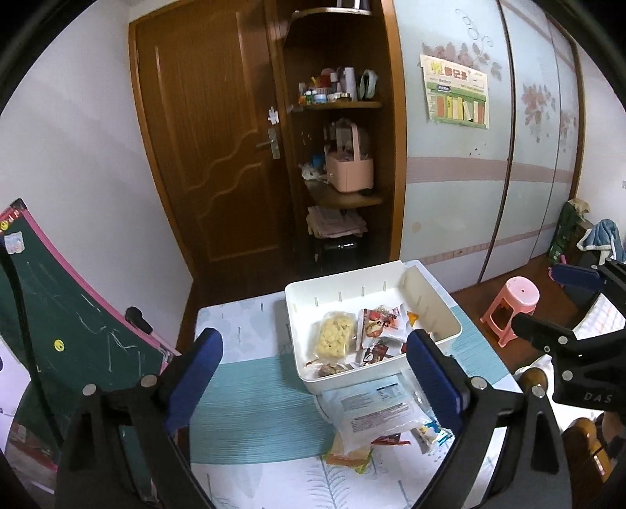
What's the extra depth of the spot at pixel (x=306, y=239) beyond the white plastic bin located at (x=434, y=313)?
With the white plastic bin located at (x=434, y=313) set to zero depth, the spot at pixel (x=306, y=239) sits at 118.8 centimeters.
What's the extra depth of the table located at (x=250, y=384) beyond the spot at pixel (x=258, y=441)?
With the spot at pixel (x=258, y=441) set to zero depth, the table located at (x=250, y=384) sits at 10.1 centimeters.
What's the extra depth of the pink stool located at (x=513, y=304) beyond the large white-blue packet located at (x=376, y=411)?
With the large white-blue packet located at (x=376, y=411) set to zero depth, the pink stool located at (x=513, y=304) sits at 60.6 centimeters.
What's the extra depth of the spot at pixel (x=366, y=146) beyond the spot at pixel (x=125, y=366)?
With the spot at pixel (x=125, y=366) set to zero depth, the spot at pixel (x=366, y=146) sits at 48.9 centimeters.
What's the extra depth of the spot at pixel (x=366, y=163) beyond the spot at pixel (x=424, y=442)?
With the spot at pixel (x=424, y=442) set to zero depth, the spot at pixel (x=366, y=163) sits at 68.9 centimeters.
Along the viewing direction, how far away is the spot at pixel (x=485, y=154)?
From the viewpoint of this photo, the spot at pixel (x=485, y=154) is 86.9 centimeters away.
How far from the large white-blue packet located at (x=376, y=411) is the table located at (x=250, y=384)?
Taking depth into account, the table located at (x=250, y=384) and the large white-blue packet located at (x=376, y=411) are 25.4 centimeters apart.
In three-dimensional space, how far apart are the spot at pixel (x=485, y=154) and the white plastic bin located at (x=434, y=313)?
The real-world distance between the spot at pixel (x=485, y=154) and the white plastic bin located at (x=434, y=313) is approximately 97.0 centimeters.
